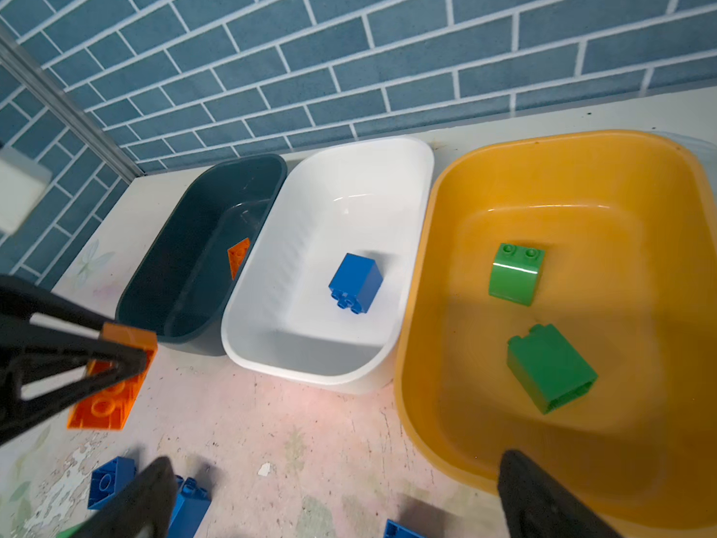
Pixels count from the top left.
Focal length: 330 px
Input: If the orange lego seen at x=103, y=411 is the target, which direction of camera turn would worsen the aim, right or left?
Output: Right.
Input: Want the orange lego seen at x=103, y=411 closer to the image centre? Push it from which side, left or right?
Output: Left.
Input: Sliding the small blue brick seen at x=356, y=282 toward the green brick seen at x=553, y=373? Push it left or right, as the camera sees it?
Output: Right.
